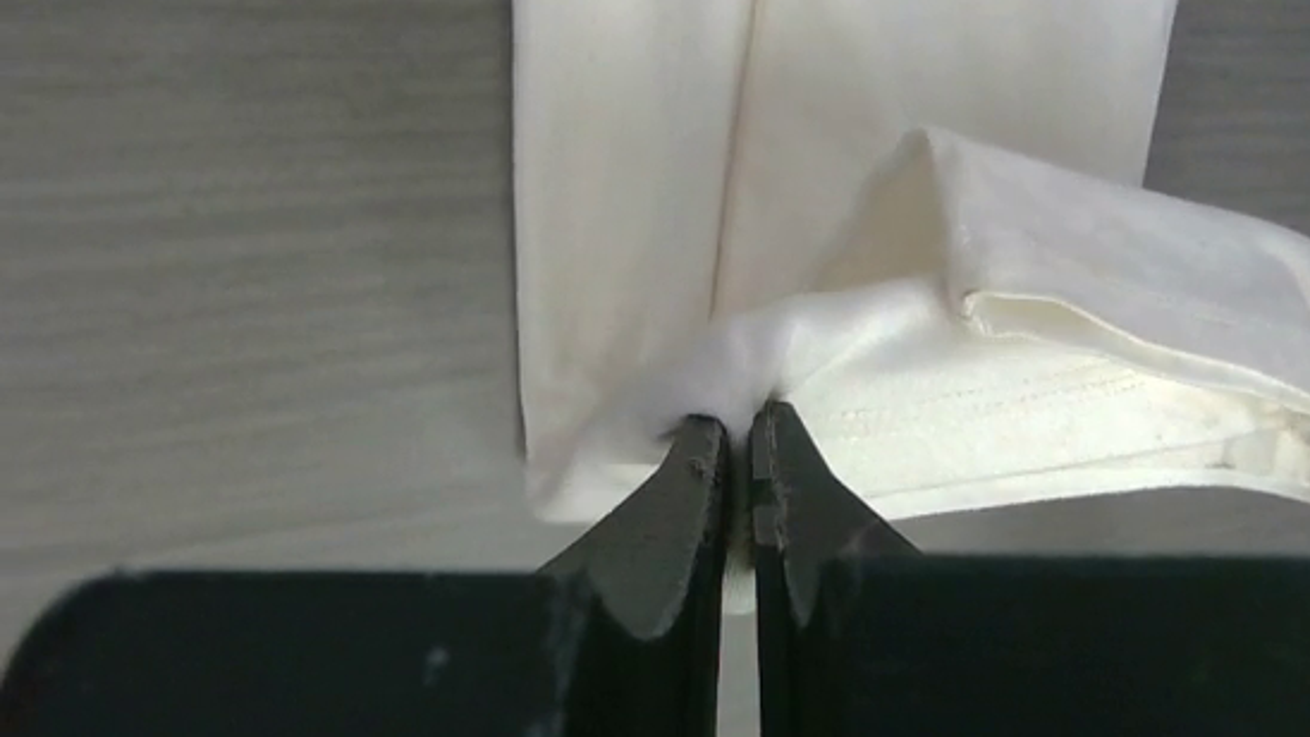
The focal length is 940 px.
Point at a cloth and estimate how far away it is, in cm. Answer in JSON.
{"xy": [1060, 333], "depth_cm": 17.0}
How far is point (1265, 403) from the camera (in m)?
0.20
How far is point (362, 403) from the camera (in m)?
0.27
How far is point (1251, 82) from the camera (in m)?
0.33
